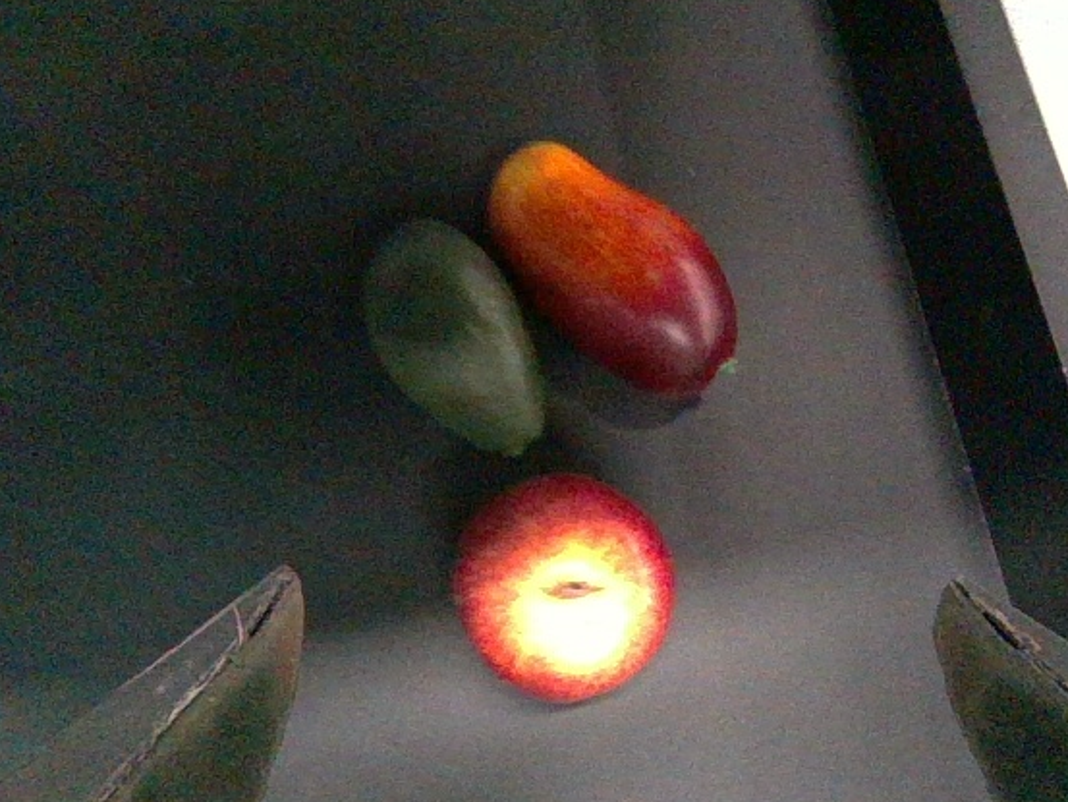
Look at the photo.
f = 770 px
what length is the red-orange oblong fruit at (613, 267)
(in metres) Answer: 0.126 metres
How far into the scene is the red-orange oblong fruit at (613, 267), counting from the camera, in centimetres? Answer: 30.0 centimetres
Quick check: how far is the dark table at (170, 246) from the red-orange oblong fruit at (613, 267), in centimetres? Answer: 19.6 centimetres
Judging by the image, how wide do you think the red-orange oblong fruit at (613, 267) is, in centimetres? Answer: 6.7 centimetres
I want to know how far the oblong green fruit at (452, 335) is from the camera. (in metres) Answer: 0.294 metres
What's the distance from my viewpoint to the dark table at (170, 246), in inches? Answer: 13.2 inches
